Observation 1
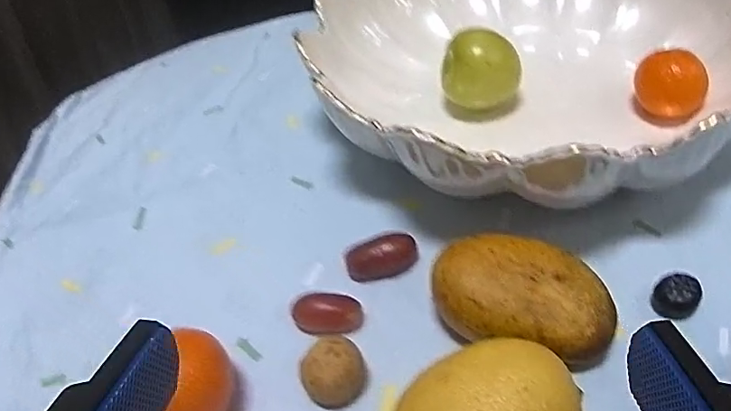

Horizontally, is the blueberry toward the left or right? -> Right
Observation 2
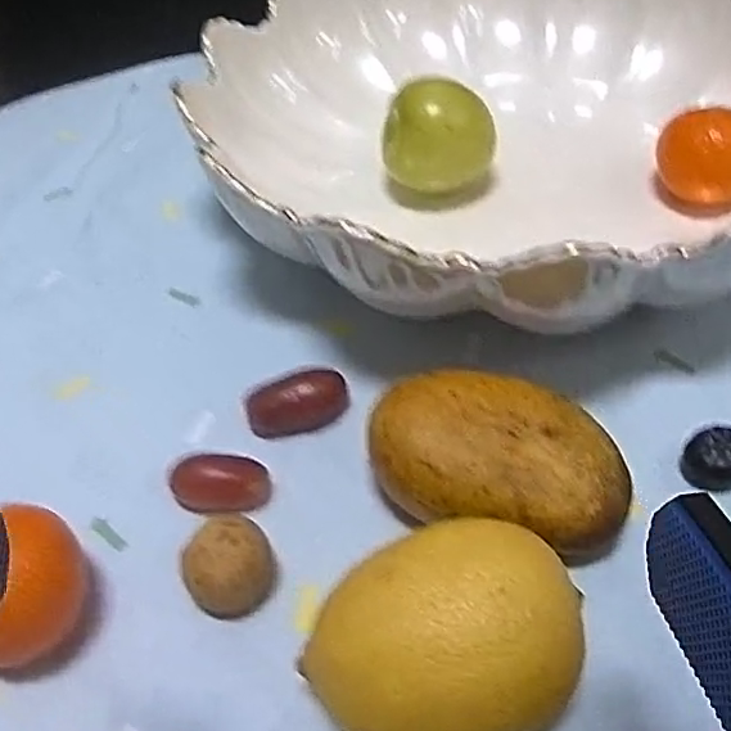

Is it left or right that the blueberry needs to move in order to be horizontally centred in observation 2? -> Left
